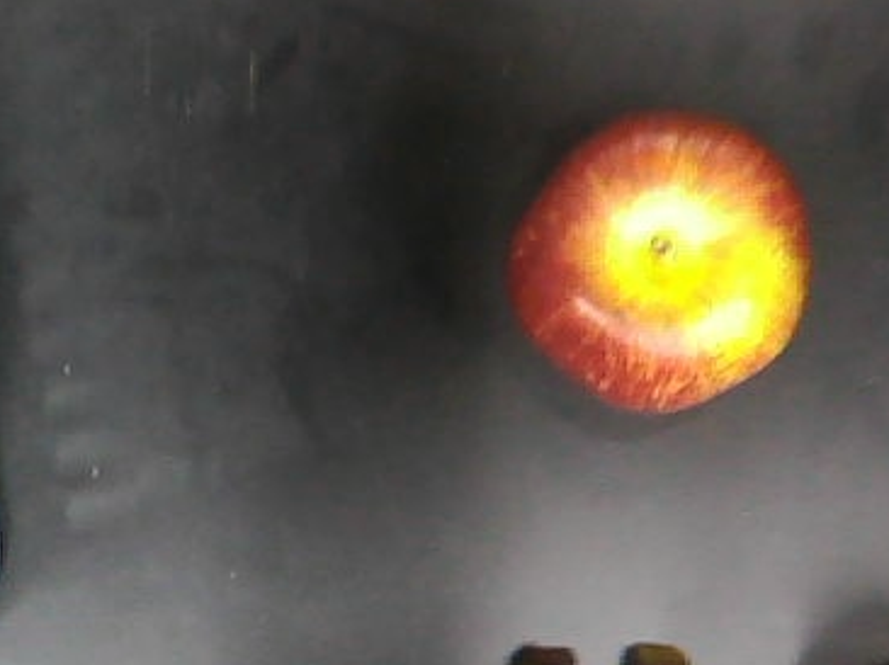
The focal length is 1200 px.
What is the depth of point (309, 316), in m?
0.369
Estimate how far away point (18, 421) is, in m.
0.362
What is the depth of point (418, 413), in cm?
36.6
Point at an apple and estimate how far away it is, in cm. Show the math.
Pixel: (661, 248)
Edge pixels: (559, 367), (771, 156)
Size in pixels = √((771 − 559)² + (367 − 156)²) = 299 px
Physical size ≈ 7.5 cm
Depth = focal length × physical size / size in pixels = 1200 × 7.5 / 299 = 30.1 cm
